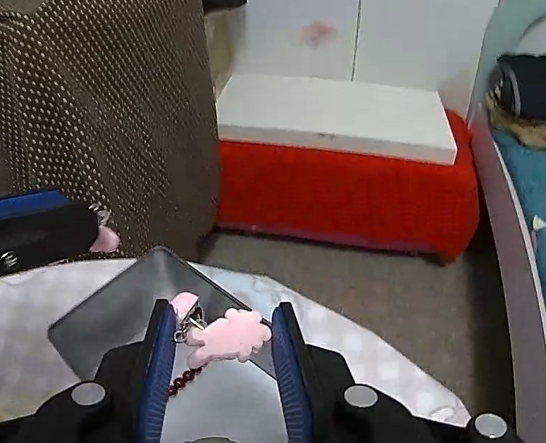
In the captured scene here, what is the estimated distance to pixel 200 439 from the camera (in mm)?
239

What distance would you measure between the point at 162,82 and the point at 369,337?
24.80 inches

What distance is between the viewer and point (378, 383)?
0.888 ft

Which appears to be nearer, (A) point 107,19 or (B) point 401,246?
(A) point 107,19

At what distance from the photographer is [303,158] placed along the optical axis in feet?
3.426

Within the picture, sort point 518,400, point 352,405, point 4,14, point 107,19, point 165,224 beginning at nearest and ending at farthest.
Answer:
point 352,405 → point 4,14 → point 107,19 → point 518,400 → point 165,224

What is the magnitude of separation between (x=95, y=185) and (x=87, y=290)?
0.313 meters

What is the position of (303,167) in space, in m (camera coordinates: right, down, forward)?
(0.075, -0.132, 1.058)

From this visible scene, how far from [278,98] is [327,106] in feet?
0.445

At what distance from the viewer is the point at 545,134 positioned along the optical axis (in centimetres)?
90.3

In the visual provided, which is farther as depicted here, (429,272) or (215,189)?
(429,272)

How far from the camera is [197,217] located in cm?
102.0

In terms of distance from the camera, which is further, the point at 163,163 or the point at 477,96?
the point at 477,96

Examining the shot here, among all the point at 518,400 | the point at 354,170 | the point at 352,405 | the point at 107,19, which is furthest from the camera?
the point at 354,170

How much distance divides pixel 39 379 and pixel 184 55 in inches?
27.60

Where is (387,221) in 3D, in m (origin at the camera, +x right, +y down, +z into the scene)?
(0.307, 0.001, 1.135)

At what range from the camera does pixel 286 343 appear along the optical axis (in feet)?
0.338

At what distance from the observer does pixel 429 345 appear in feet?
3.437

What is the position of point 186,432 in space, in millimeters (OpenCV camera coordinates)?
(-51, 132, 245)

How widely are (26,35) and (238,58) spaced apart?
0.849m

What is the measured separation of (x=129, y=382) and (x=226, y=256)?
1.181 m

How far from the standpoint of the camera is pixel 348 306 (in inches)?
44.88

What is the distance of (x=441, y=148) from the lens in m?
0.996
